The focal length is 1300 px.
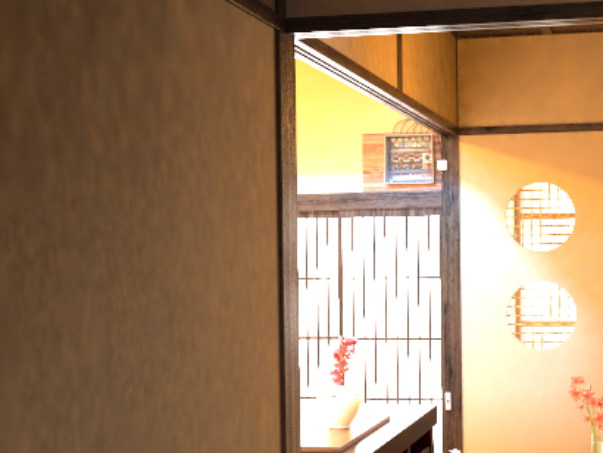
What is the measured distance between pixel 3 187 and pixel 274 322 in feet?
5.83

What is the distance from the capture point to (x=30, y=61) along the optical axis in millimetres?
2536

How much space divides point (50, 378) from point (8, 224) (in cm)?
34

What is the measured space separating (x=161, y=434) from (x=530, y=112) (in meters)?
5.19

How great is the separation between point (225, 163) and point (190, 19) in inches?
17.5

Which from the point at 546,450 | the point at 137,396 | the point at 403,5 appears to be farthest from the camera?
the point at 546,450

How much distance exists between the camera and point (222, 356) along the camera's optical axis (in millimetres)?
3605

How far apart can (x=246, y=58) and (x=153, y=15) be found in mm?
735

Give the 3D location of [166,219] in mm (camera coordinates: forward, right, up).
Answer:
(3215, -328, 15)

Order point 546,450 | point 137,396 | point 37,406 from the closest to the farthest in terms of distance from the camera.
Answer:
point 37,406, point 137,396, point 546,450

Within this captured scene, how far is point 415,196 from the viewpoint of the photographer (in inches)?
317

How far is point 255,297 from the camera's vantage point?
391cm

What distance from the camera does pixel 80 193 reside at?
2.74 metres

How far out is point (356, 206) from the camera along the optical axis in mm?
8156

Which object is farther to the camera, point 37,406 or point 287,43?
point 287,43

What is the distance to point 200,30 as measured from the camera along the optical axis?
11.4 feet

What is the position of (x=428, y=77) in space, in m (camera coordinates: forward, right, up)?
(7.00, 0.68, 0.80)

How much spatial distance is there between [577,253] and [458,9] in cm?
398

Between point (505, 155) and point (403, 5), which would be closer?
point (403, 5)

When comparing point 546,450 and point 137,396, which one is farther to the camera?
point 546,450

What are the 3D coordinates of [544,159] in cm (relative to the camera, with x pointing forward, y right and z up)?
(786, 148, 41)

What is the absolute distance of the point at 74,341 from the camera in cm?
269

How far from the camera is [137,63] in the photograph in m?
3.06
